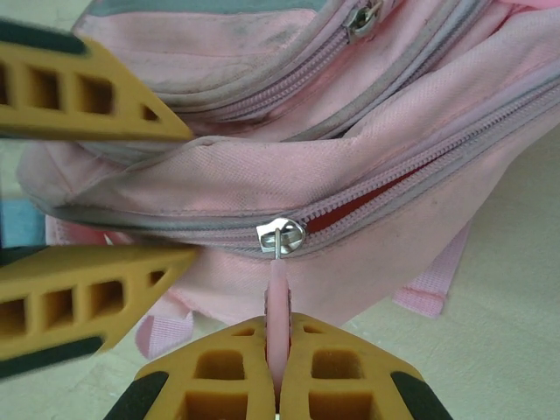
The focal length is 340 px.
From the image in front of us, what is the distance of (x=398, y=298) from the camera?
0.201 meters

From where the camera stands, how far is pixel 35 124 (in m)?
0.074

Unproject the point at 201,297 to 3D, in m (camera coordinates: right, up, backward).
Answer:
(-0.030, -0.034, -0.129)

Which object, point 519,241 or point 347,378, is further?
point 519,241

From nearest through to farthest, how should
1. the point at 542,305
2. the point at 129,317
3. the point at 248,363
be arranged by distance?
the point at 248,363
the point at 129,317
the point at 542,305

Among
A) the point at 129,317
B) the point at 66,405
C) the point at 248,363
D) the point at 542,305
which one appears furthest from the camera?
the point at 66,405

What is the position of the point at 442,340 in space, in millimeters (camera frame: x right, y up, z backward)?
(89, -73, -188)

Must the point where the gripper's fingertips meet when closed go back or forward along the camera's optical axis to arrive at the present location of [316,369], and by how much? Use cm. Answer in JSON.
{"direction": "back", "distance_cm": 2.1}

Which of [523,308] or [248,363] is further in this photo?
[523,308]

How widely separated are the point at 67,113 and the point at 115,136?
0.011 m

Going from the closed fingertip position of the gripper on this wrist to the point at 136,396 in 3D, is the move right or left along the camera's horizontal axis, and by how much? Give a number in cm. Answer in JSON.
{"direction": "left", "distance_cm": 2.5}

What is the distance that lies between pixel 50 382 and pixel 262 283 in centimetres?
30.9

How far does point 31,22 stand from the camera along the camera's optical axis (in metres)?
0.474

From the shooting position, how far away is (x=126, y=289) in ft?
0.343

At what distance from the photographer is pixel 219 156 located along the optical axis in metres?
0.096

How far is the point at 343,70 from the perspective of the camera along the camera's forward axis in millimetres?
114

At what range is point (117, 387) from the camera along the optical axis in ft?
0.897

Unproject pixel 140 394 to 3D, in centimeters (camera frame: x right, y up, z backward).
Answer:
(-2.4, -3.1, -5.7)

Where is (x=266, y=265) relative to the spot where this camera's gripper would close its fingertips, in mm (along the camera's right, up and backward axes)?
(-6, 17, -19)

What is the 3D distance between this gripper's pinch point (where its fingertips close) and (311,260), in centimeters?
2.9

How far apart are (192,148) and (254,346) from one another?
0.183ft

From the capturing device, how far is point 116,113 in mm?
83

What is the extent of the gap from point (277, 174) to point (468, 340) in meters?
0.156

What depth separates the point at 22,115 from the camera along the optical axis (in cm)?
7.2

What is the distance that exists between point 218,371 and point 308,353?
0.020 metres

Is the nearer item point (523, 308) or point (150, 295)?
point (150, 295)
